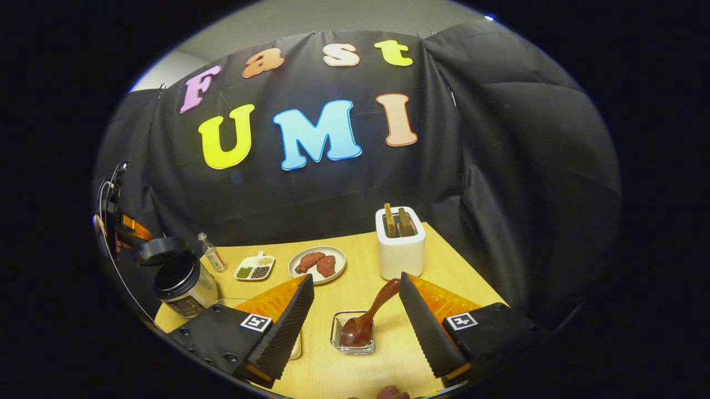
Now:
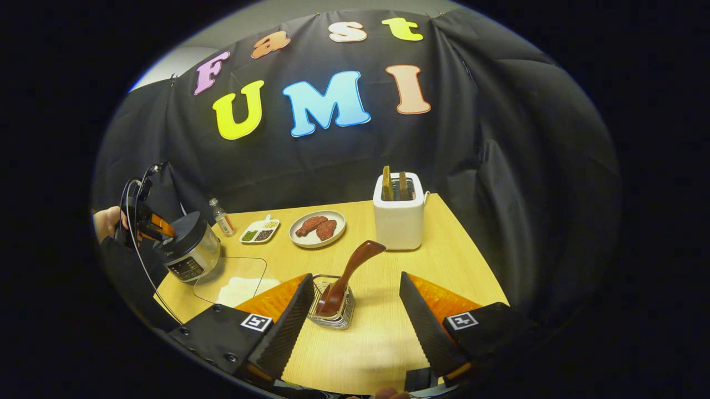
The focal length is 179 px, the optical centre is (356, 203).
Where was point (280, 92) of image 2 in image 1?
[270, 120]
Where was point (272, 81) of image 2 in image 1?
[263, 105]
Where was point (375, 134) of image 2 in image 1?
[365, 168]
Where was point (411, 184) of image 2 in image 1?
[411, 220]
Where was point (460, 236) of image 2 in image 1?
[456, 262]
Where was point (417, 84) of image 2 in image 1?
[405, 114]
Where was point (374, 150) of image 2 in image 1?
[364, 184]
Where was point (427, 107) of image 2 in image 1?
[414, 138]
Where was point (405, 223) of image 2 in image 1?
[408, 257]
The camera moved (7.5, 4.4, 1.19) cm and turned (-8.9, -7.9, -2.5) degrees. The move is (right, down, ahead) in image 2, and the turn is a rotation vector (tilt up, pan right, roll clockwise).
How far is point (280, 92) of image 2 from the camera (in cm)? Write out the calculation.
In image 1: (270, 120)
Lens distortion: too large to triangulate
Depth ~ 61.8 cm
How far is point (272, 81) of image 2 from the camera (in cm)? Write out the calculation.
In image 1: (263, 105)
Lens distortion: too large to triangulate
Depth ~ 58.2 cm
